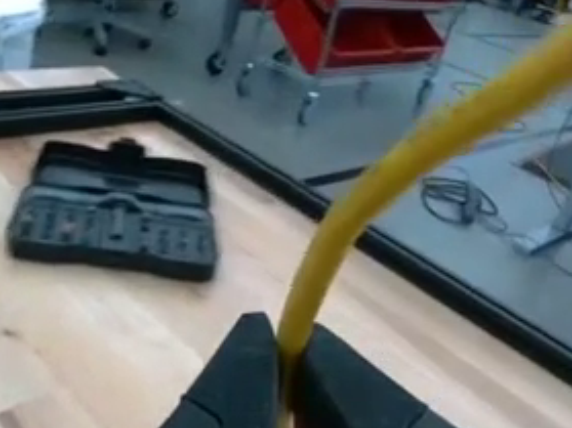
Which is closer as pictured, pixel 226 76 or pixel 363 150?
pixel 363 150

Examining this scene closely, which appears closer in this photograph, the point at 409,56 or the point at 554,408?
the point at 554,408

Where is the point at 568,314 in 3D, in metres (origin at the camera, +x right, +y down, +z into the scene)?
(0.906, 0.327, 2.224)

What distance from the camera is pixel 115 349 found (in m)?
0.407

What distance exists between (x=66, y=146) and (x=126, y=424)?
1.074 feet

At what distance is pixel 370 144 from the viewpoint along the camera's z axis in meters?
3.179

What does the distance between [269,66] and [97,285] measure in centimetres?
315.4

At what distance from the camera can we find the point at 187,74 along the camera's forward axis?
343.8 cm

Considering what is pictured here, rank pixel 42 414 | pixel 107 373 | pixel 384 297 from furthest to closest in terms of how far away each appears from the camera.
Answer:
pixel 384 297 > pixel 107 373 > pixel 42 414

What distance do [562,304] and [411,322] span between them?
1.936 meters

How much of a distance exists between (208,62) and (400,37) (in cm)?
102.3

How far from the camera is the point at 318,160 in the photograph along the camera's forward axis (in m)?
2.850

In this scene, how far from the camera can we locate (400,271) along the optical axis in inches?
22.97

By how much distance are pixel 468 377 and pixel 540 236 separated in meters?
2.348

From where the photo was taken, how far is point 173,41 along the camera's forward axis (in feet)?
12.793

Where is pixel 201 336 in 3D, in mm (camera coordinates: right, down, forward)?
(-57, 83, 442)

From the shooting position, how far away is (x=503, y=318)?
532 mm

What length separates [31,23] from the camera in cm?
169.8

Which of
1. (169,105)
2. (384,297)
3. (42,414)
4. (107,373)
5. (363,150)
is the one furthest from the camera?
(363,150)

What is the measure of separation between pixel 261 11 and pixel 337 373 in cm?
349.2

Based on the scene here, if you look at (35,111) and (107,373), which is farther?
(35,111)

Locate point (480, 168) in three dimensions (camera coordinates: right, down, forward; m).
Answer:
(0.911, -0.211, 3.250)

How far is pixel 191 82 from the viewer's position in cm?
335.0
